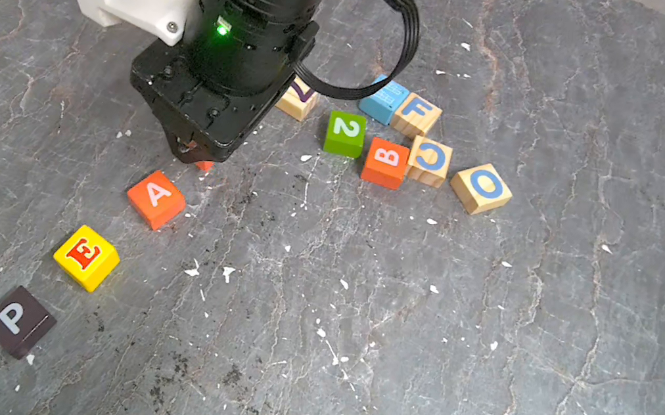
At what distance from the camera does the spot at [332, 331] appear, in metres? 0.294 metres
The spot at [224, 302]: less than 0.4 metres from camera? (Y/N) Y
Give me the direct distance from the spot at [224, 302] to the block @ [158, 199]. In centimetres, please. 8.3 centimetres
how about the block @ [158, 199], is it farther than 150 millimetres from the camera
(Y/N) Y
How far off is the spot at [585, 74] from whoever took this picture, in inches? 18.6 inches
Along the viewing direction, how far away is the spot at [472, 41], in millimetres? 468 millimetres
